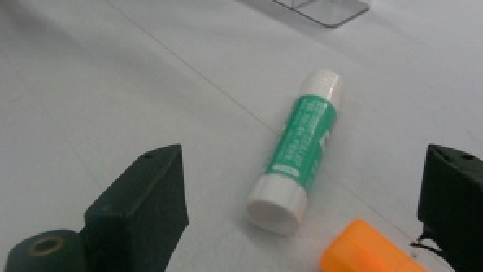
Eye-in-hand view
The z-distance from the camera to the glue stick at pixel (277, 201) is 6 inches.
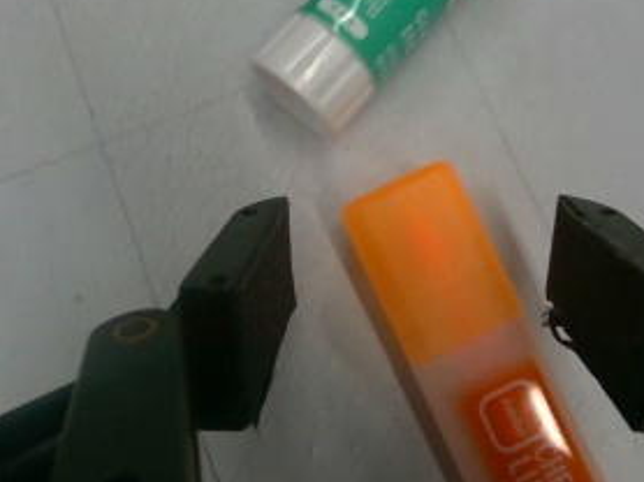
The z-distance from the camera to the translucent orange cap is 4 inches.
